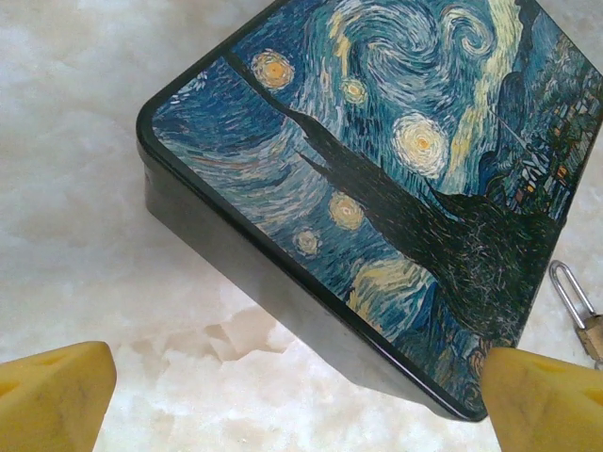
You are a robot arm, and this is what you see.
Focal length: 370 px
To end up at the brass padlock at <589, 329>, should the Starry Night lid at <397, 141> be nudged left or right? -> right
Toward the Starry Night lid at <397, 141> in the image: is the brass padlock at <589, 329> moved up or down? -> up
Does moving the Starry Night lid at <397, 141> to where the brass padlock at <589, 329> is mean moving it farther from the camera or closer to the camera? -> farther
